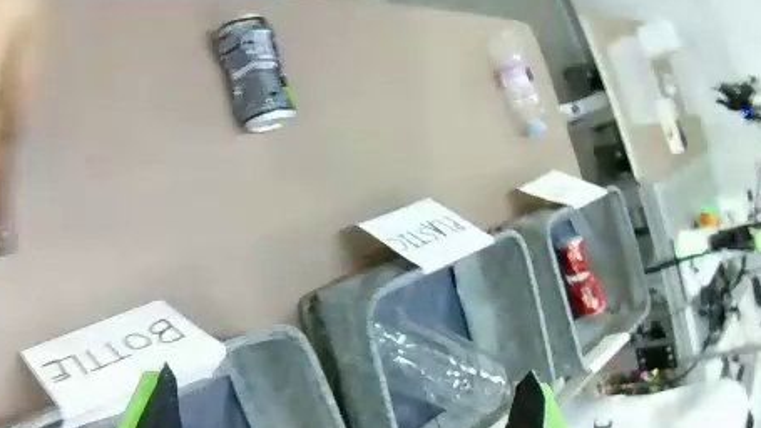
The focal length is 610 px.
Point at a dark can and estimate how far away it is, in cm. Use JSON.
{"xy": [250, 54], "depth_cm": 58.0}
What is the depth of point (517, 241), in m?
0.70
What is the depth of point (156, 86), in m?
0.56
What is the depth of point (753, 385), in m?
2.03
